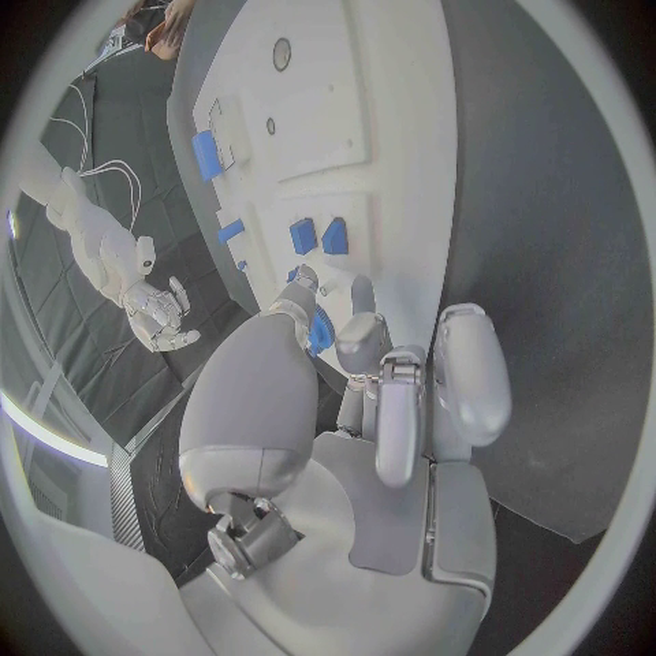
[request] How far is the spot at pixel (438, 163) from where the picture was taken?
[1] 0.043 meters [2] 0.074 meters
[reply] [2] 0.074 meters
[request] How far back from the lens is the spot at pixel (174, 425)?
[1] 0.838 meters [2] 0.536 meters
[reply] [1] 0.838 meters
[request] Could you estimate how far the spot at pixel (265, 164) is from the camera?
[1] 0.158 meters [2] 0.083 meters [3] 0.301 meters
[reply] [1] 0.158 meters
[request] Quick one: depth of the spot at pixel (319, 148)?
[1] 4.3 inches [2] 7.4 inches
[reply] [1] 4.3 inches
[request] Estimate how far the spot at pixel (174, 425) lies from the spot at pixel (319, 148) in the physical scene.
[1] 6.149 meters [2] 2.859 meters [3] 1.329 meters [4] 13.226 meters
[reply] [3] 1.329 meters
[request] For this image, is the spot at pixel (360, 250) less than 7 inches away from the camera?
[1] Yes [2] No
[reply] [1] Yes
